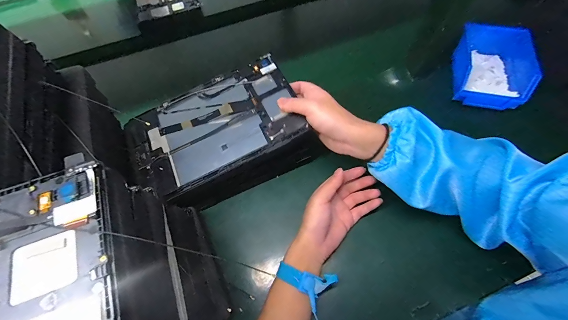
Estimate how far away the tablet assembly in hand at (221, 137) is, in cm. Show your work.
Edges: (138, 170), (293, 92)
Physical size ≈ 24.5 cm
Apparent size = sqrt((293 - 138)^2 + (170 - 92)^2) = 174 px
Focal length ≈ 260 px
Distance = focal length * physical size / apparent size = 260 * 24.5 / 174 = 36.6 cm
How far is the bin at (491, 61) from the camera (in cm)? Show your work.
Edges: (452, 70), (541, 70)
Physical size ≈ 16.0 cm
Apparent size = 541 - 452 = 89 px
Distance = focal length * physical size / apparent size = 260 * 16.0 / 89 = 46.7 cm
